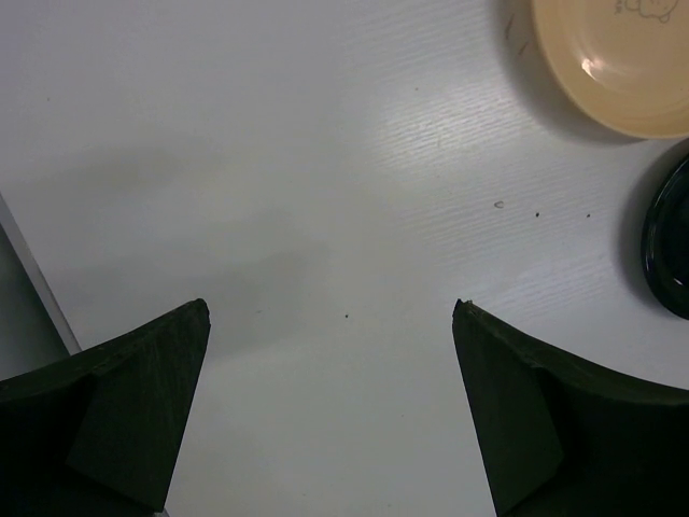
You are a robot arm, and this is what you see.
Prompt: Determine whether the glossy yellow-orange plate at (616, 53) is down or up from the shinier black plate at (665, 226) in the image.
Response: Up

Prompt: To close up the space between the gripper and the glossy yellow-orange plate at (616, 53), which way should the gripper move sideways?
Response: Right

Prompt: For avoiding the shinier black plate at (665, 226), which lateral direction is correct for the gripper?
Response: Left

